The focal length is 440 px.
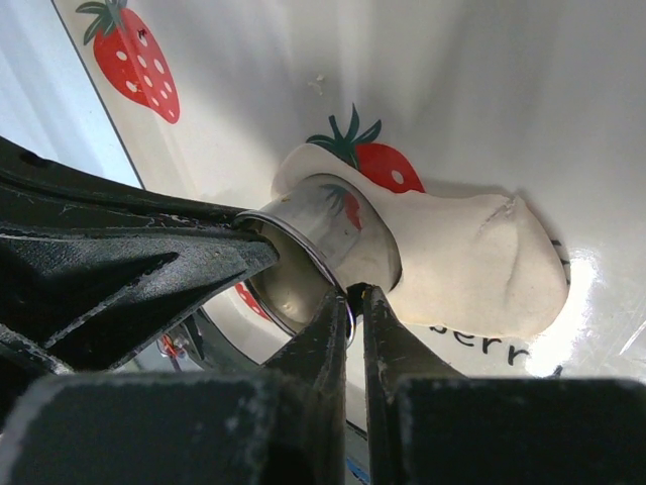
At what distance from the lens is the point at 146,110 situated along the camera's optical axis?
0.227m

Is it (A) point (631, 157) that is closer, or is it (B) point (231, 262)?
(A) point (631, 157)

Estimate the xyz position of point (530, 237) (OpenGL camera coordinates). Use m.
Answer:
(0.056, 0.001, -0.113)

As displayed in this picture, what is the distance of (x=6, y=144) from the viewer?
0.142 meters

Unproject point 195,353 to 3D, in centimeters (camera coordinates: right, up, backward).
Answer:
(-12.3, -10.7, -43.1)

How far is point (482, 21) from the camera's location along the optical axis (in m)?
0.093

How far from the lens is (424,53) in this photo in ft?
0.352

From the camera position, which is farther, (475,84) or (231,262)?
(231,262)

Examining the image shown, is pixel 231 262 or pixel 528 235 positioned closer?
pixel 528 235

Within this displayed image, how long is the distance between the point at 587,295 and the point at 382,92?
0.264 feet

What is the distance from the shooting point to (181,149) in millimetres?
227

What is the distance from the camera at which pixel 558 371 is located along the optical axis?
13.5 centimetres

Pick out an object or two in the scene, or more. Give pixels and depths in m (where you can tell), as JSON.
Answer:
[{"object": "dough", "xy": [477, 263], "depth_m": 0.130}, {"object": "little steel ring cutter", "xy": [331, 237]}]

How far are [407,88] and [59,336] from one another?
132 millimetres

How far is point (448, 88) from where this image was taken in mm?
108

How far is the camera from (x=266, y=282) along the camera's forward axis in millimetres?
174

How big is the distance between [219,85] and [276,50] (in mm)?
41

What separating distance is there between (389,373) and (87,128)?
30.8 centimetres
